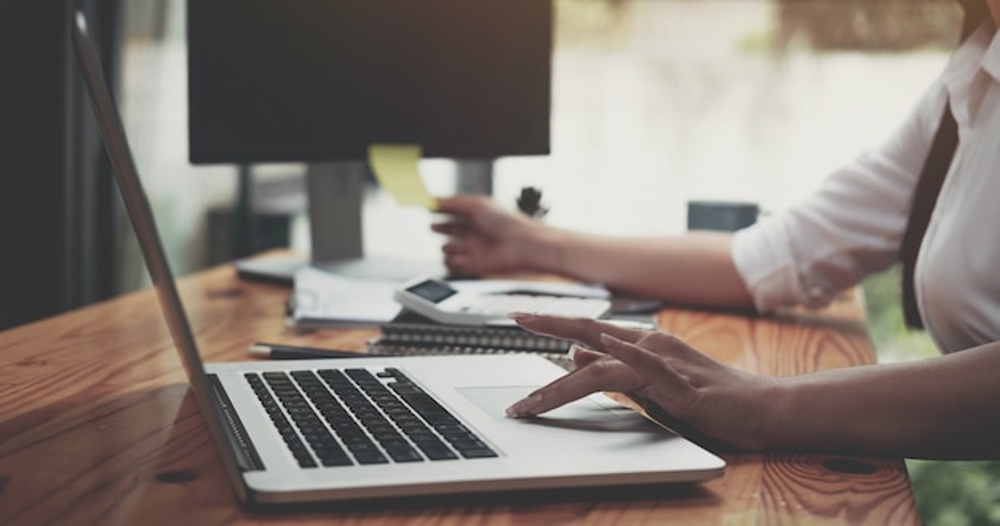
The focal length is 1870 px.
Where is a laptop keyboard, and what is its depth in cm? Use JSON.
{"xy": [361, 419], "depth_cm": 113.2}
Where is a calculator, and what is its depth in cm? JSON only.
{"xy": [489, 304], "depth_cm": 148.0}
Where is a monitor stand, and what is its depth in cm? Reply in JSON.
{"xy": [349, 227], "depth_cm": 184.6}
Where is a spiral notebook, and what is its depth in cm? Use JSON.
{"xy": [472, 339], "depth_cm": 141.1}
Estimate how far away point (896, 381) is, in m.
1.181
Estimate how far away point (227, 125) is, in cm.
173.4
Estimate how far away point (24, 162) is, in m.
2.243
